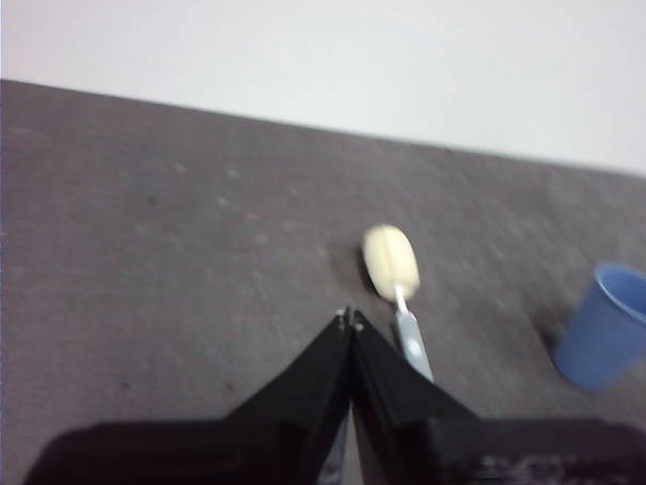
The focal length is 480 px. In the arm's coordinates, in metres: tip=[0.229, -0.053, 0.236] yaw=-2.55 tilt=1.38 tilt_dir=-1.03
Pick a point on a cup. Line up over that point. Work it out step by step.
Cup: at (619, 328)
Spot straight below the gripper: below the image
Offset right in the image ≈ 0.279 m
Offset up in the image ≈ 0.215 m
Image right, in the arm's axes = (cos(yaw), sin(yaw)) = (cos(-2.55), sin(-2.55)) = (-0.830, -0.558)
Image up, in the arm's axes = (-sin(yaw), cos(yaw)) = (0.558, -0.830)
Move = offset right × image right + offset up × image up = 0.279 × (-0.830, -0.558) + 0.215 × (0.558, -0.830) = (-0.112, -0.334) m
Goal = tip + move = (0.229, -0.053) + (-0.112, -0.334) = (0.117, -0.387) m
Distance to move = √((-0.112)² + (-0.334)²) = 0.352 m
Already lined up (within 0.02 m)? 0.352 ≥ 0.02, so no
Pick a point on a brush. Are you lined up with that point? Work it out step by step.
Brush: at (392, 277)
Spot straight below the gripper: below the image
Offset right in the image ≈ 0.094 m
Offset up in the image ≈ 0.287 m
Image right, in the arm's axes = (cos(yaw), sin(yaw)) = (cos(-2.55), sin(-2.55)) = (-0.830, -0.558)
Image up, in the arm's axes = (-sin(yaw), cos(yaw)) = (0.558, -0.830)
Move = offset right × image right + offset up × image up = 0.094 × (-0.830, -0.558) + 0.287 × (0.558, -0.830) = (0.082, -0.291) m
Goal = tip + move = (0.229, -0.053) + (0.082, -0.291) = (0.311, -0.344) m
Distance to move = √(0.082² + (-0.291)²) = 0.302 m
Lined up (within 0.02 m)? 0.302 ≥ 0.02, so no
